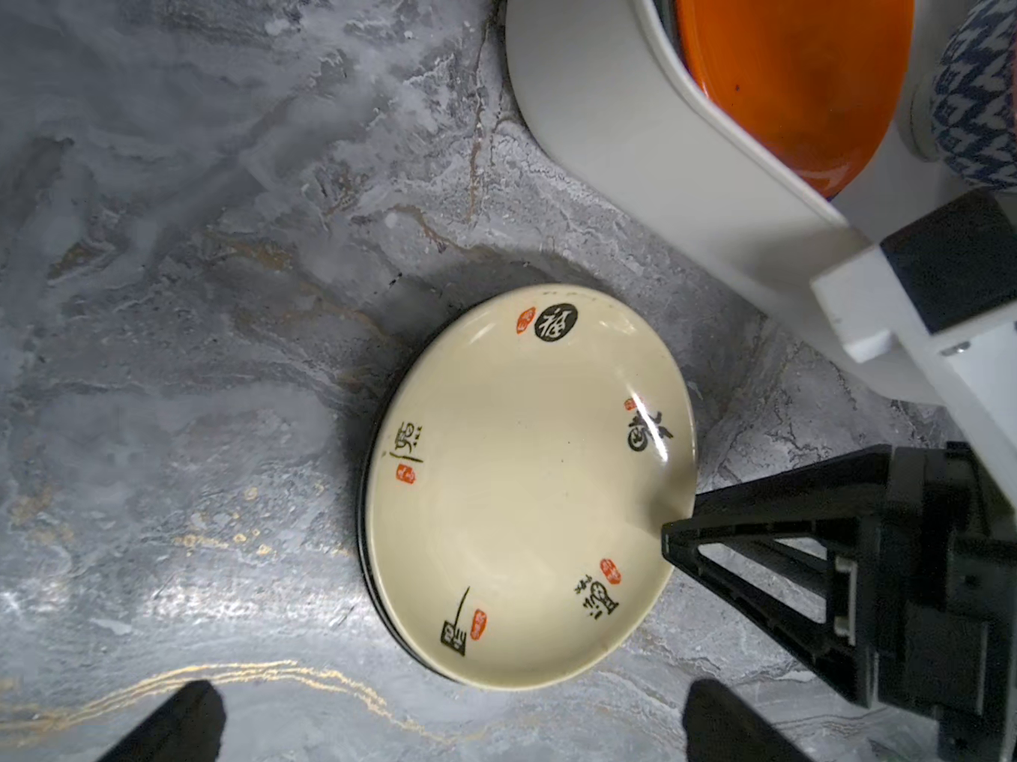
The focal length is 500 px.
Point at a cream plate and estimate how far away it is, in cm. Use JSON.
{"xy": [529, 476], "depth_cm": 21.4}
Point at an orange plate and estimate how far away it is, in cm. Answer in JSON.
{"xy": [799, 67], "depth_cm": 20.9}
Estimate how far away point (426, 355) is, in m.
0.176
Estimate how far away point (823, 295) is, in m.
0.162
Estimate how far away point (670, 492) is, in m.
0.236
